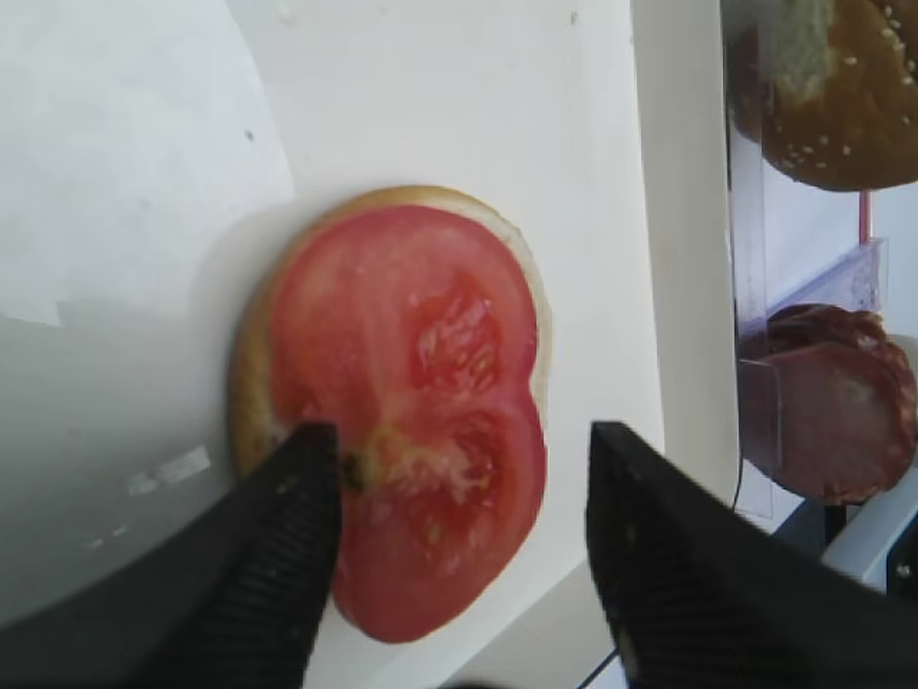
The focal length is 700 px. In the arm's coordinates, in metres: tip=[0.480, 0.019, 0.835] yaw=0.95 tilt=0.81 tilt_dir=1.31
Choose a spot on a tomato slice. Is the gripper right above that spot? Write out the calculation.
Tomato slice: at (409, 409)
Spot straight below the gripper: (384, 445)
Gap right in the image: about 0.005 m
Gap up in the image: about 0.006 m
Image right, in the arm's axes = (cos(yaw), sin(yaw)) = (cos(0.95), sin(0.95)) = (0.582, 0.813)
Image up, in the arm's axes = (-sin(yaw), cos(yaw)) = (-0.813, 0.582)
Move = gap right * image right + gap up * image up = 0.005 * (0.582, 0.813) + 0.006 * (-0.813, 0.582) = (-0.002, 0.008) m
New position = tip + move = (0.480, 0.019) + (-0.002, 0.008) = (0.478, 0.027) m
Length of the move = sqrt((-0.002)^2 + 0.008^2) = 0.008 m
Lined up (within 0.02 m)? 0.008 < 0.02, so yes
